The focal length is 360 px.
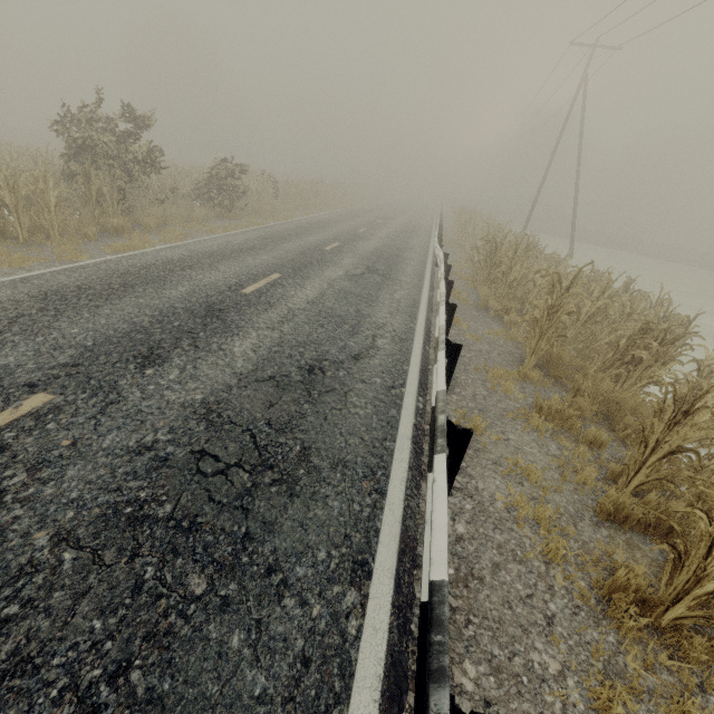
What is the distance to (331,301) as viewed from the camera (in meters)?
7.72

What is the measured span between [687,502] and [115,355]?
7.00m

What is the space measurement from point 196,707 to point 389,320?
20.8 ft

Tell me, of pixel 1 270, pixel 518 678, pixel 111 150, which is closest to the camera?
pixel 518 678

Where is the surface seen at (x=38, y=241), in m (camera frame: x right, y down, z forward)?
(-7.79, -2.83, 8.73)

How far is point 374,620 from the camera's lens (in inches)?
94.6

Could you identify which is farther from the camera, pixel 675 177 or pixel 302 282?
pixel 675 177

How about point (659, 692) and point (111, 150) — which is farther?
point (111, 150)

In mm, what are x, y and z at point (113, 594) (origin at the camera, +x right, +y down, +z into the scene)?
(-1511, 1469, 2213)

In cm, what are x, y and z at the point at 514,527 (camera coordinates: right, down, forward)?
(155, 167, 349)

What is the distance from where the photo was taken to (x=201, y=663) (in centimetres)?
201

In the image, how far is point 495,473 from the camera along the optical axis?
4133mm

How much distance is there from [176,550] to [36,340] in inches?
147

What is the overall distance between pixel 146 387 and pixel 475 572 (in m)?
3.81

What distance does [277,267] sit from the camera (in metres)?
9.36

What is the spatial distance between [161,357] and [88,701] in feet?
11.5

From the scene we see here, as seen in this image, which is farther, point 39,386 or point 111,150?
point 111,150

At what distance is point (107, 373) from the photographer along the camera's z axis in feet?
13.5

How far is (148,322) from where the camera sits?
5398 millimetres

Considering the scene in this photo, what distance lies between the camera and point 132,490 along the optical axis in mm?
2854

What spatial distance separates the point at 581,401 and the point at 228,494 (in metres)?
4.88

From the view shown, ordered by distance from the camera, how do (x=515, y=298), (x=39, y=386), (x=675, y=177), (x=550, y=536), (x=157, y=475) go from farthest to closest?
(x=675, y=177) > (x=515, y=298) > (x=39, y=386) > (x=550, y=536) > (x=157, y=475)
